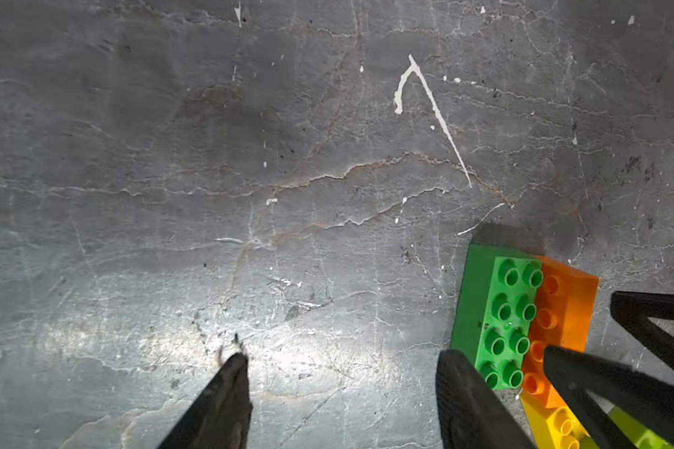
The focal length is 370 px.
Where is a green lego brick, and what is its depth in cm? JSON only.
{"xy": [502, 272], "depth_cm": 17.4}
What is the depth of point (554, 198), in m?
0.210
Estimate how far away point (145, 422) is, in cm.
14.1
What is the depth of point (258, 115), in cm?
14.4
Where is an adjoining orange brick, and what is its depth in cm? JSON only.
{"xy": [567, 293], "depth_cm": 17.7}
